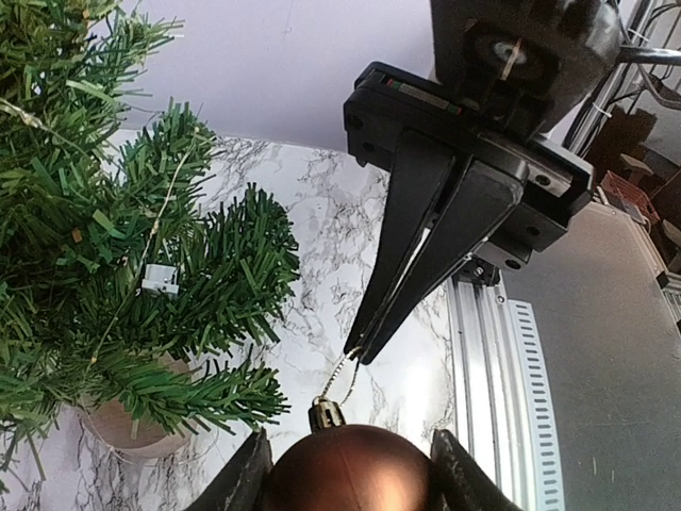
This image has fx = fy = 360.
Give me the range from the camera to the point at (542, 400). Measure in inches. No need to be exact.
It's about 14 inches away.
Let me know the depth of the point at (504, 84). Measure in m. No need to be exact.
It's roughly 0.07 meters from the lens.
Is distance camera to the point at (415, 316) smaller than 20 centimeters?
No.
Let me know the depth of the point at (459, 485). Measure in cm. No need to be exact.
Around 6 centimeters.
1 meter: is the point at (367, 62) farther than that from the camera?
No.
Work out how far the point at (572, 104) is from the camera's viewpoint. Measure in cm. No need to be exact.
About 6 centimeters.
